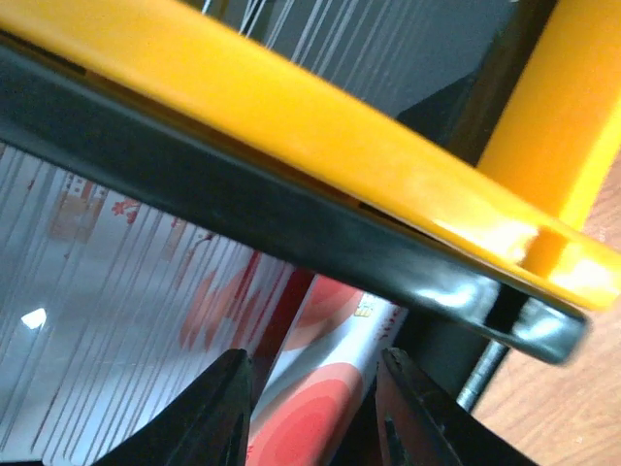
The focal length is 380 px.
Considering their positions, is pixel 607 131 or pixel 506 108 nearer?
pixel 607 131

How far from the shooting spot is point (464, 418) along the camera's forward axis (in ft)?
0.196

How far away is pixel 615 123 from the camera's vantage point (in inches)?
3.61

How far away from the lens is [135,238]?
0.317 ft

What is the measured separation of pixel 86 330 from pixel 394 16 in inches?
4.61

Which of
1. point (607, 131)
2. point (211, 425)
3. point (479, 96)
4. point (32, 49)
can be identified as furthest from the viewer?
point (479, 96)

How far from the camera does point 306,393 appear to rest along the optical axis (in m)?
0.115

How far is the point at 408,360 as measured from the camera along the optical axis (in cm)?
8.3

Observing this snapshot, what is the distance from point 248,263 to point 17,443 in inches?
3.12

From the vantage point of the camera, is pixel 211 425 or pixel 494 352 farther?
pixel 494 352

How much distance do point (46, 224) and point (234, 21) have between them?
0.067 metres

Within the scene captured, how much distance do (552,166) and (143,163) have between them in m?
0.099

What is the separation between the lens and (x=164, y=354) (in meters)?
0.104

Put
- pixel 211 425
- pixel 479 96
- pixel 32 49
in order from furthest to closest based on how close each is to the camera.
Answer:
pixel 479 96 > pixel 211 425 > pixel 32 49

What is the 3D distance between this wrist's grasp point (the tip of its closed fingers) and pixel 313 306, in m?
0.019

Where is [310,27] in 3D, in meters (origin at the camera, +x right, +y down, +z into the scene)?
(0.001, -0.053, 0.096)

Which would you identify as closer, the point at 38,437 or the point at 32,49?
the point at 32,49

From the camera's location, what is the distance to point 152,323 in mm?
102

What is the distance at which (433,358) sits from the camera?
0.360 feet

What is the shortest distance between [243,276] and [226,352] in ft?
0.074

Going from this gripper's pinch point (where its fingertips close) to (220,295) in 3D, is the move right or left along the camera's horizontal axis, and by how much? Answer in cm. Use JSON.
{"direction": "left", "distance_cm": 2.5}

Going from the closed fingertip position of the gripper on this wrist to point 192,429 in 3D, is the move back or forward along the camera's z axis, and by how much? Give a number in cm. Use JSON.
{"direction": "back", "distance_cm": 3.5}

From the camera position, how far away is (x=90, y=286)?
0.097 metres

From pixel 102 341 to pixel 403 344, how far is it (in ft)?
0.282

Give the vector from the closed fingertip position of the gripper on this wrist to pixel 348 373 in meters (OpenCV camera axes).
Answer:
(0.011, 0.008, 0.022)

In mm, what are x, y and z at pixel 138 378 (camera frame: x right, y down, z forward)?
(-47, 40, 104)

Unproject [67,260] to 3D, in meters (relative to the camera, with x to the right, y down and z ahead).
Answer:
(-0.060, 0.007, 0.094)
